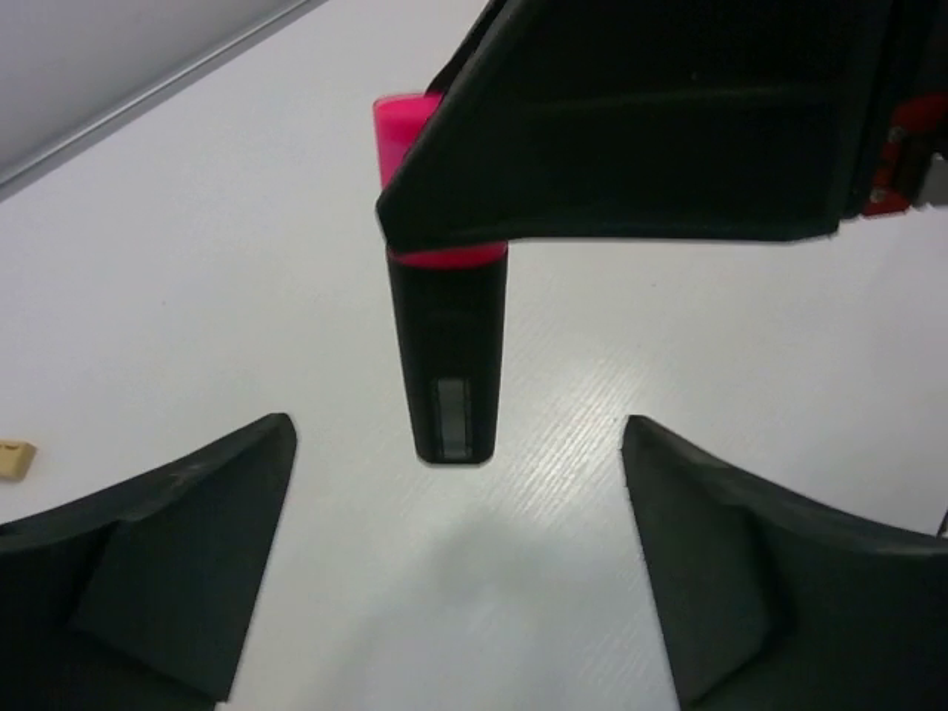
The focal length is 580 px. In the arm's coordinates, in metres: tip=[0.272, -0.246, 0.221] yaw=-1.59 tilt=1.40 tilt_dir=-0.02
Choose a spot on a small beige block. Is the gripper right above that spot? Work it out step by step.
Small beige block: at (18, 455)
Spot straight below the gripper: (455, 426)
Error right in the picture ≈ -0.283 m
Error up in the picture ≈ 0.068 m, after correcting for the viewing angle (in raw pixels, the point is below the landing spot)
Picture right, in the arm's axes = (cos(yaw), sin(yaw)) = (cos(-1.59), sin(-1.59)) = (-0.019, -1.000)
Picture up, in the arm's axes = (-sin(yaw), cos(yaw)) = (1.000, -0.019)
Move = error right · picture right + error up · picture up = -0.283 · (-0.019, -1.000) + 0.068 · (1.000, -0.019) = (0.073, 0.282) m
New position = tip + move = (0.272, -0.246) + (0.073, 0.282) = (0.345, 0.036) m
Length of the move = √(0.073² + 0.282²) = 0.291 m
Lined up (within 0.02 m)? 0.291 ≥ 0.02, so no
